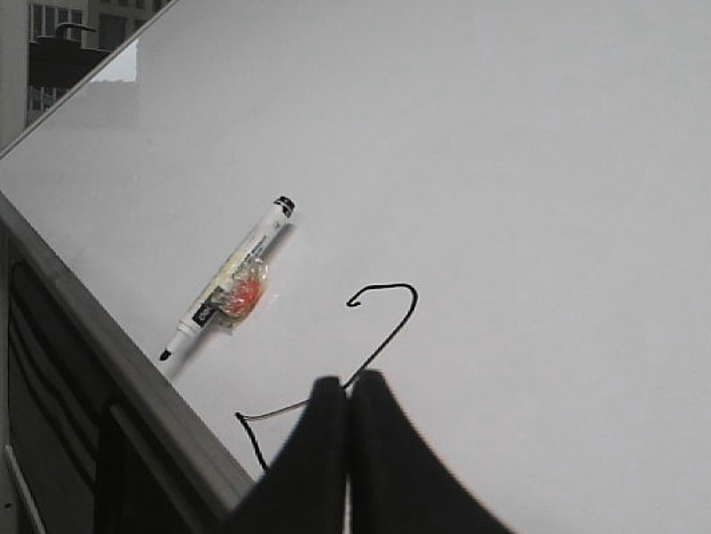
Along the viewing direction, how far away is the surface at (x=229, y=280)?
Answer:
It's 437 mm away.
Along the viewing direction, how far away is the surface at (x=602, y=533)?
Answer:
It's 260 mm away.
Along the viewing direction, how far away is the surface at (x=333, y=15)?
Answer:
It's 660 mm away.
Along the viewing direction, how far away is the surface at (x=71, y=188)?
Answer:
It's 704 mm away.
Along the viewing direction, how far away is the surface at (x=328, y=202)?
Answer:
It's 471 mm away.
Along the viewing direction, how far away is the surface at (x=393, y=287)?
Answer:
It's 389 mm away.
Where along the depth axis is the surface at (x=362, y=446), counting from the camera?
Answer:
Approximately 89 mm.
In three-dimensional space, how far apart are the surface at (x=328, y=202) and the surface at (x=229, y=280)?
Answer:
Close to 92 mm.
